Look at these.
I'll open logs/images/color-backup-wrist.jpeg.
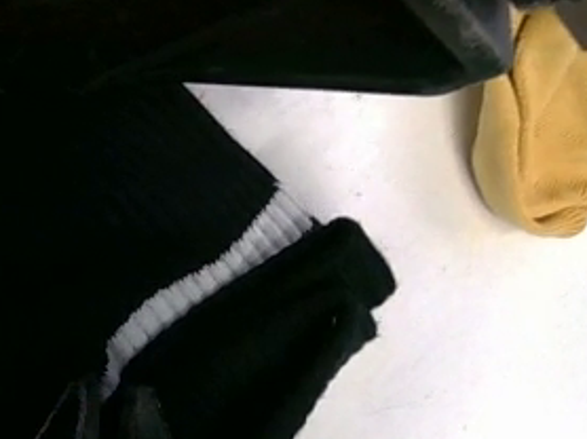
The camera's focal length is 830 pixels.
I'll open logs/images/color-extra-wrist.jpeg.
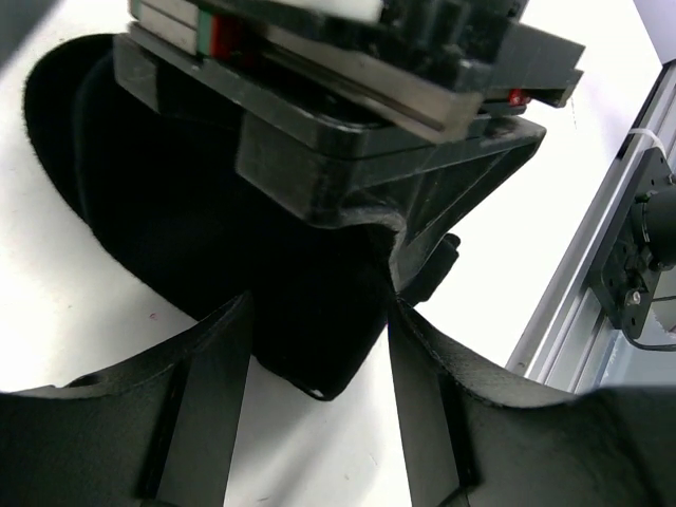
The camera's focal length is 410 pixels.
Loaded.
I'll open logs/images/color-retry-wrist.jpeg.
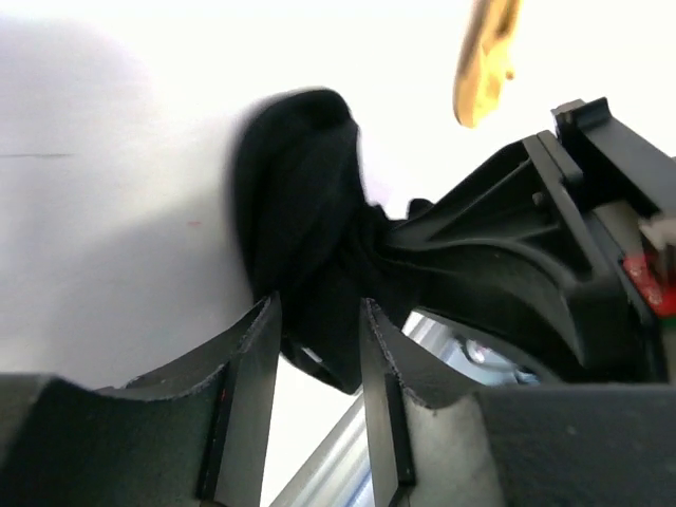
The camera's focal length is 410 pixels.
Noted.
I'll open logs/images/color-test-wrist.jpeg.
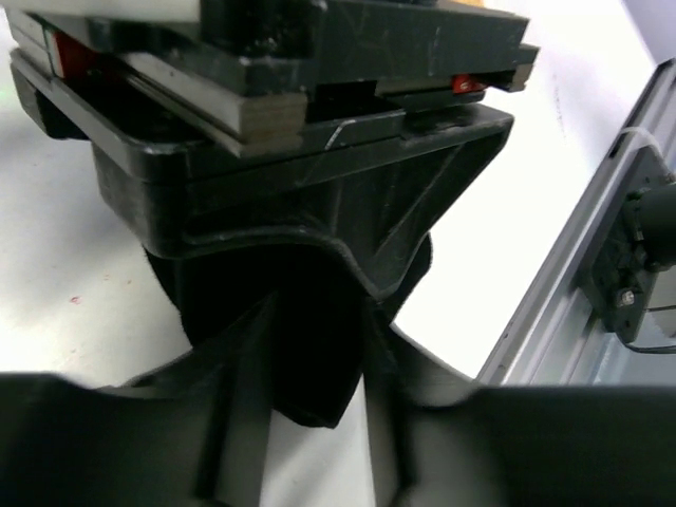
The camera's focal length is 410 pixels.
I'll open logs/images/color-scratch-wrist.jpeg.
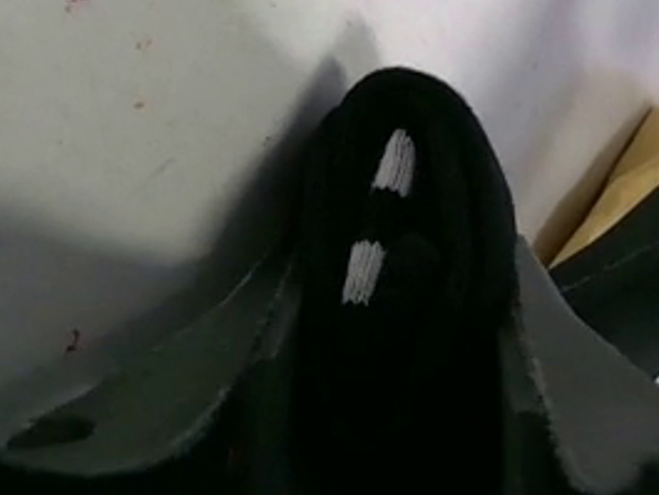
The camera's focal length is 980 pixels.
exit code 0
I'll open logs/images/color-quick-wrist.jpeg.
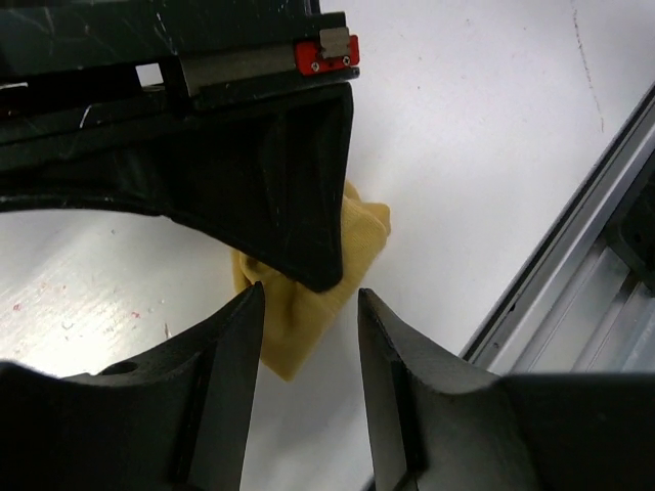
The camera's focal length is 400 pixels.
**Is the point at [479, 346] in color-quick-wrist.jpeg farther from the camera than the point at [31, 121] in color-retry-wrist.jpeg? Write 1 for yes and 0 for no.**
1

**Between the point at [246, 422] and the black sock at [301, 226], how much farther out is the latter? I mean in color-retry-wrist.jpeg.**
6.3 cm.

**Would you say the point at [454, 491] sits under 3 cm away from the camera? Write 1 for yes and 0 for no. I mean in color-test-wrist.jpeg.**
0

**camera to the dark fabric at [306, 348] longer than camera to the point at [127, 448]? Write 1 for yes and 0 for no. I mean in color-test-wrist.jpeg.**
1

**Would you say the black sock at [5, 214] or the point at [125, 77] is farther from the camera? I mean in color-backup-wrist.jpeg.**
The black sock at [5, 214].

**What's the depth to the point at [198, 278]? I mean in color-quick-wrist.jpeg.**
17.3 cm.

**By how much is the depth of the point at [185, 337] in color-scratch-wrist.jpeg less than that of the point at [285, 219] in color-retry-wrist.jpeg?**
5.0 cm.

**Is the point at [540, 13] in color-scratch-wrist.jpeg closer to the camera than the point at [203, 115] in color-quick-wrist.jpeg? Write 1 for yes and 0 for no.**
0

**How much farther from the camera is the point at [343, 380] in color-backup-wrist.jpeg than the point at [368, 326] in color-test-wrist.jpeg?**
7.7 cm.

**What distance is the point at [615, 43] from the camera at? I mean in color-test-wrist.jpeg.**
42.0 cm.

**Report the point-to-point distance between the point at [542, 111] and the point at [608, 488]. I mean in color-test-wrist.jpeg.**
34.7 cm.

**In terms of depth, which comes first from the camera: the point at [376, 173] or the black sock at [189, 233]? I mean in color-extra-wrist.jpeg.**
The point at [376, 173].

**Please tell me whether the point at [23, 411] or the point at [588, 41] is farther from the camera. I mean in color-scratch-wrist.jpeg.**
The point at [588, 41].

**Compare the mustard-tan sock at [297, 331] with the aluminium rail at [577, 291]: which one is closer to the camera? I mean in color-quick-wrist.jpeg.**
The mustard-tan sock.

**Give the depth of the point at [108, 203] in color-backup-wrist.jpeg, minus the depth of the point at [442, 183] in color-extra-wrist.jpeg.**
2.9 cm.

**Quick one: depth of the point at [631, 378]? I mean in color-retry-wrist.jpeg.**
9.4 cm.

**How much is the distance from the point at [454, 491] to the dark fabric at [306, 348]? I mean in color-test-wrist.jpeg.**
10.9 cm.

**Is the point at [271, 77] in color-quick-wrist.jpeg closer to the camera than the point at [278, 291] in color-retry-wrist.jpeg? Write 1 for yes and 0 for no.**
1

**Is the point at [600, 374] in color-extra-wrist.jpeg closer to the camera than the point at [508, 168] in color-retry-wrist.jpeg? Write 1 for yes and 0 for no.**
0

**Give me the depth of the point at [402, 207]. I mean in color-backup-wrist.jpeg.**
20.0 cm.

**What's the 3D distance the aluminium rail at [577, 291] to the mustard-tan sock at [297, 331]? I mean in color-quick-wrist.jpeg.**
16.6 cm.

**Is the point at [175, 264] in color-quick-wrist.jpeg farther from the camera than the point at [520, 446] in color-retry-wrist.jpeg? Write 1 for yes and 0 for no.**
1

